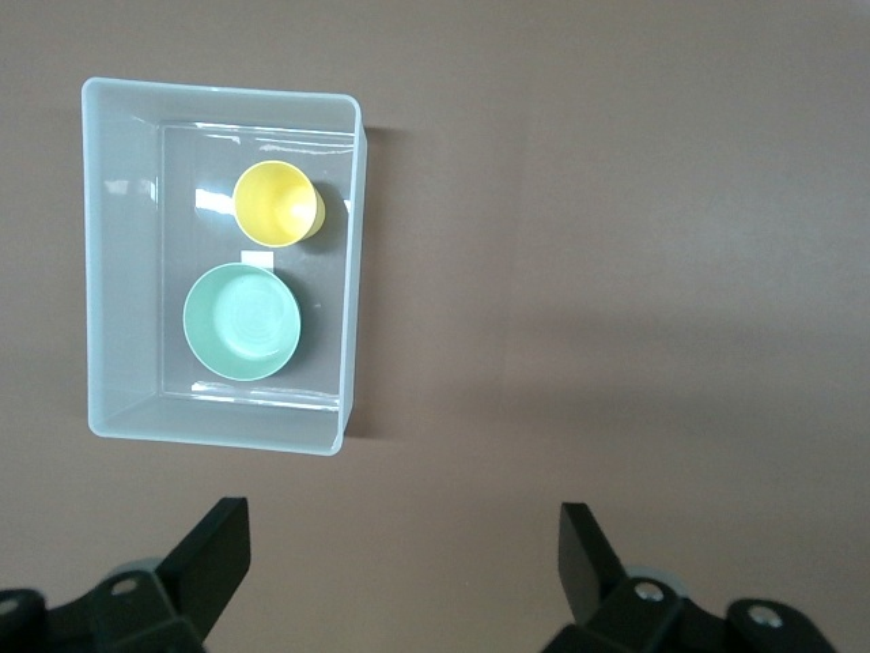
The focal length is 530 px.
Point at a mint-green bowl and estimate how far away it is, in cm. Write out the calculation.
Pixel: (242, 323)
Edge pixels: (241, 264), (241, 380)
Span in the image = 380 - 264 = 116 px
Real span: about 12.3 cm
Depth = focal length * real span / span in the image = 530 * 12.3 / 116 = 56.2 cm
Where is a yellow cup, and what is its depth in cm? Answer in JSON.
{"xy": [279, 204], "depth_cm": 55.2}
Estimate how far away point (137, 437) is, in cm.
48.8
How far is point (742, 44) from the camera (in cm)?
52.5
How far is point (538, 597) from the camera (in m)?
0.61
